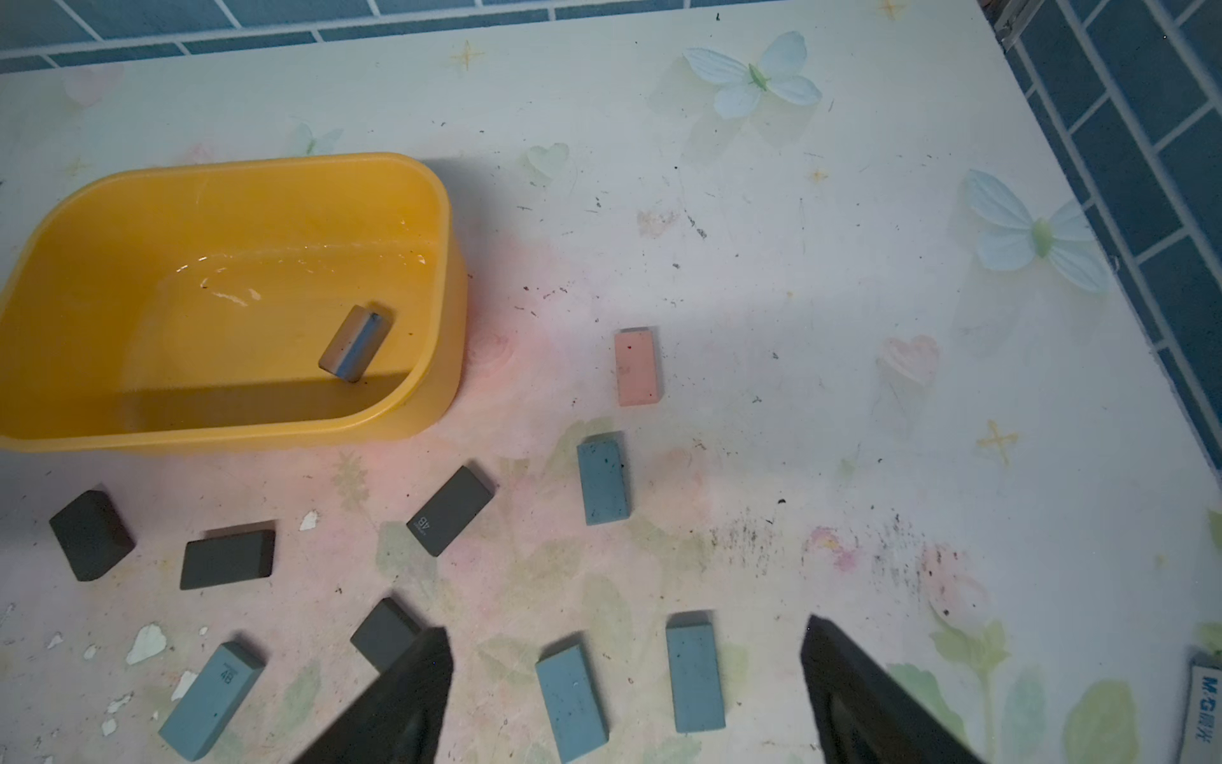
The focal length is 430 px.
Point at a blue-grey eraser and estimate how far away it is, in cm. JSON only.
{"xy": [193, 728], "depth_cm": 22.0}
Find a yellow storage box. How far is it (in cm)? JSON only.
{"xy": [188, 282], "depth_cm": 30.8}
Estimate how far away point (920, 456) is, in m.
0.26
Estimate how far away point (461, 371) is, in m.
0.27
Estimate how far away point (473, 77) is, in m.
0.38
